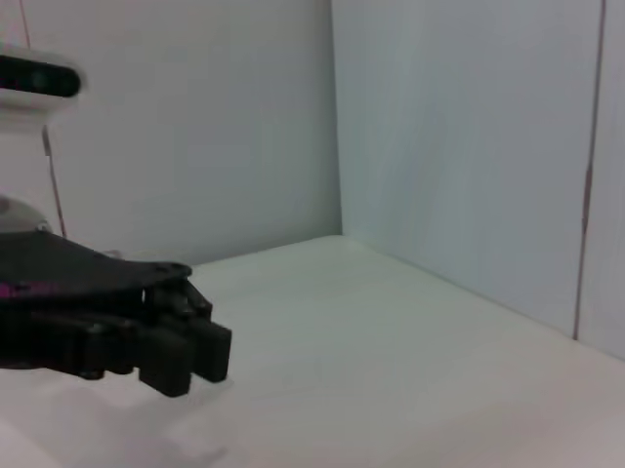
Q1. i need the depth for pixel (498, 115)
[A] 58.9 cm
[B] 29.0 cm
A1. A

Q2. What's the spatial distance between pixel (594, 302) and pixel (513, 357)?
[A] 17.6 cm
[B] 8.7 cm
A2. B

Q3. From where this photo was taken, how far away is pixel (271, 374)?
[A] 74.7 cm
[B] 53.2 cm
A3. B

